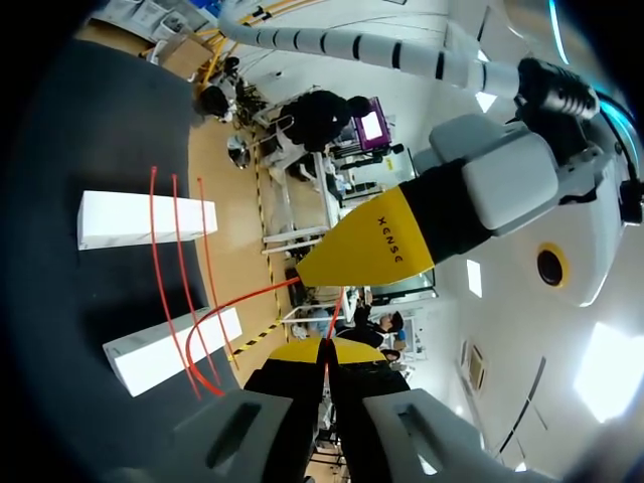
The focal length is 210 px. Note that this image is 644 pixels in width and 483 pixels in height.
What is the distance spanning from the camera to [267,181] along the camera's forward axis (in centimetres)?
229.5

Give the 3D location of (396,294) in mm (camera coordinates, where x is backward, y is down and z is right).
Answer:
(-5628, 1343, 1944)

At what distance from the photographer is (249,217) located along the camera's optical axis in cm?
189.2

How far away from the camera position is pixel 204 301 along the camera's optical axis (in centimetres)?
43.2

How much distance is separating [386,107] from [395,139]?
1.623 m

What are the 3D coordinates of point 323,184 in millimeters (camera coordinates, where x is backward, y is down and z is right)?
(-1797, -537, -35)

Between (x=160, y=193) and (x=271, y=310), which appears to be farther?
(x=271, y=310)

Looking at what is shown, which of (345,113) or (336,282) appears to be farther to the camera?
(345,113)

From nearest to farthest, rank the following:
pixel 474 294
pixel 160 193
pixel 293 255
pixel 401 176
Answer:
pixel 160 193 < pixel 293 255 < pixel 474 294 < pixel 401 176

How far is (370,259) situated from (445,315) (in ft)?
16.343

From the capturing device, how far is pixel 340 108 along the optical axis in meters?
1.335

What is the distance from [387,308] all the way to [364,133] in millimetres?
3918

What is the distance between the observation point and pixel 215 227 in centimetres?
38.4

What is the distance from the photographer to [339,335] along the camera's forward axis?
2.125 metres

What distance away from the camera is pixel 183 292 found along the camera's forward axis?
0.383 metres

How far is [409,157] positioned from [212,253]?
5467 millimetres

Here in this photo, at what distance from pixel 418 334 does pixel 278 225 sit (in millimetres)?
3788

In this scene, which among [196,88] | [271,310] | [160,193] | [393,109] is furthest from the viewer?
[393,109]

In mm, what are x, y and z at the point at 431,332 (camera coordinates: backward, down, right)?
(-4046, 1917, 2305)

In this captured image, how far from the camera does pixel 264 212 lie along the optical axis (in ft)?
7.065

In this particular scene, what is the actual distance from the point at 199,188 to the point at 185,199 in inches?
49.95

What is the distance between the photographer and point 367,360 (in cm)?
8.1
